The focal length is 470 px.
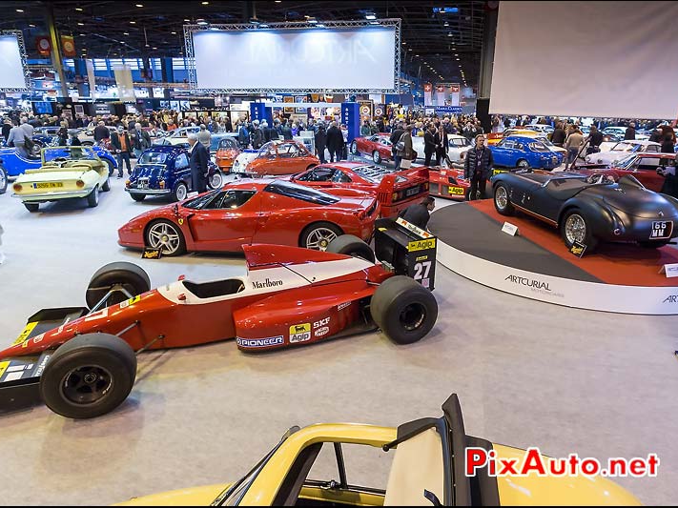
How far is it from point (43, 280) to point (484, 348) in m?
6.23

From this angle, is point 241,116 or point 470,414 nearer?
point 470,414

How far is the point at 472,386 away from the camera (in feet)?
14.1

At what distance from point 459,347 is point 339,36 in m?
7.43

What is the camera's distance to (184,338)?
4770 millimetres

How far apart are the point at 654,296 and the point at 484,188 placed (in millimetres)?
5885

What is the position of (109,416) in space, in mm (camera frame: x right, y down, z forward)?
(-1903, 1350, 3859)

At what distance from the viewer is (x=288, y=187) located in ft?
25.0

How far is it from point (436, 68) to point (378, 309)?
2408 inches

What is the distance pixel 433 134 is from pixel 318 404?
13379mm

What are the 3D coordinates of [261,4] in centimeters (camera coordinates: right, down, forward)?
(-305, -985, 1843)

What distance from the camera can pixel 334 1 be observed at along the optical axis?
16.6 m

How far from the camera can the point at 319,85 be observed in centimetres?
993

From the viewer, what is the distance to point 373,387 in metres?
4.27

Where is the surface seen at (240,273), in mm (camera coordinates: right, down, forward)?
(-1528, 297, 7262)

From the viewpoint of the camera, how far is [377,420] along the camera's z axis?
3.80 metres

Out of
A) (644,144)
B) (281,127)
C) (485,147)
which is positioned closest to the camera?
(485,147)

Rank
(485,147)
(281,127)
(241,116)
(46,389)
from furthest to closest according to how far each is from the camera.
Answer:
(241,116), (281,127), (485,147), (46,389)

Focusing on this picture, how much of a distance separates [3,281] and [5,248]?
188cm

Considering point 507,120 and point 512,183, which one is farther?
point 507,120

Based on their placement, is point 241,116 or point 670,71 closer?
point 670,71

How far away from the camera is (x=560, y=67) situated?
1389 millimetres

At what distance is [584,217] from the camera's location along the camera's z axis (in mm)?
6458
